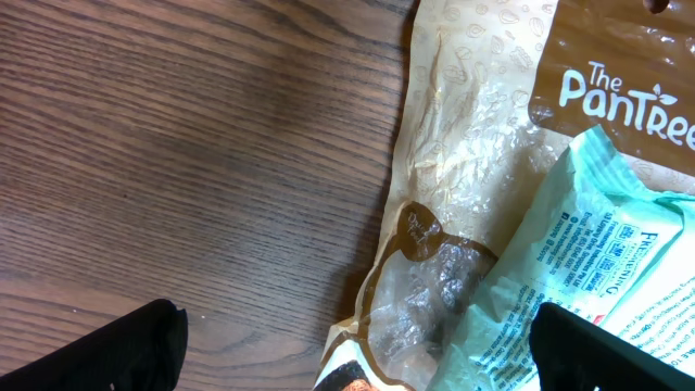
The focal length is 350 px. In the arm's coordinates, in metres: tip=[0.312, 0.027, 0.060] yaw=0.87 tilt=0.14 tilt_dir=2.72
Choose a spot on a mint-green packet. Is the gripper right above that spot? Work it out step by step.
Mint-green packet: pixel (604, 232)
Where the gripper would land: (352, 222)
Error right in the picture ~ 0.065 m
Error up in the picture ~ 0.026 m (measured parallel to the ground, though from here the point appears below the landing spot)
Picture right, in the arm's axes = (cos(yaw), sin(yaw)) = (cos(0.87), sin(0.87)) = (0.645, 0.764)
Picture up, in the arm's axes = (-sin(yaw), cos(yaw)) = (-0.764, 0.645)
Move = error right * picture right + error up * picture up = 0.065 * (0.645, 0.764) + 0.026 * (-0.764, 0.645) = (0.022, 0.066) m
New position = tip + move = (0.312, 0.027) + (0.022, 0.066) = (0.334, 0.093) m
Distance to move = sqrt(0.022**2 + 0.066**2) = 0.070 m
Lined up (within 0.02 m)? 0.070 >= 0.02, so no
